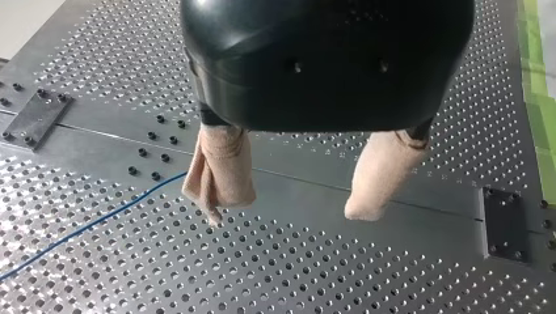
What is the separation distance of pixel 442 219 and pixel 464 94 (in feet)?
0.79

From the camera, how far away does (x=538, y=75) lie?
26.67 inches

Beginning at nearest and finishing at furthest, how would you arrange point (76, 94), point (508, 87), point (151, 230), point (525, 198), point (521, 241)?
1. point (151, 230)
2. point (521, 241)
3. point (525, 198)
4. point (76, 94)
5. point (508, 87)

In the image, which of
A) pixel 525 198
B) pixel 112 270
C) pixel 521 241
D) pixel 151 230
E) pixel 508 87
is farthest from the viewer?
pixel 508 87

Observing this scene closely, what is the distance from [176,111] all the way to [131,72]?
107 mm

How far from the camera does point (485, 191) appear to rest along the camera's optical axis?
0.53 metres

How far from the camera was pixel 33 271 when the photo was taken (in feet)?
1.39

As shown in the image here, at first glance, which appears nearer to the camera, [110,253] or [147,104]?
[110,253]

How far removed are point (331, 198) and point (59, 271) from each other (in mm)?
318

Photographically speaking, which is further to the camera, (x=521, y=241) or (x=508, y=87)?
(x=508, y=87)

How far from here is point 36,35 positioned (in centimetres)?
63.1

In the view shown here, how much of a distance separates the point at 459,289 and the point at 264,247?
0.741 ft

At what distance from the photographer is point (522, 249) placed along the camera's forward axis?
1.588 feet

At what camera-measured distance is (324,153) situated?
0.55 m

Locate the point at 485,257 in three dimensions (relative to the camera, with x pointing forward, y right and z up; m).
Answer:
(0.477, 0.242, -0.105)

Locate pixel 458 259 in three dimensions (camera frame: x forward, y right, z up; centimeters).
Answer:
(47.3, 20.8, -10.7)

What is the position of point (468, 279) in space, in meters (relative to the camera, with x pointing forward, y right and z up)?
(0.459, 0.214, -0.127)

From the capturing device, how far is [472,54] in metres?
0.69

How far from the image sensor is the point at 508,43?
720mm

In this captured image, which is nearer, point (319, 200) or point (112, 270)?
point (112, 270)

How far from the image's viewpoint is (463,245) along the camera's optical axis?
1.588ft

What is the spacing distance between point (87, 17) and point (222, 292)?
1.716ft

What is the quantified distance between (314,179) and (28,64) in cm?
45.9
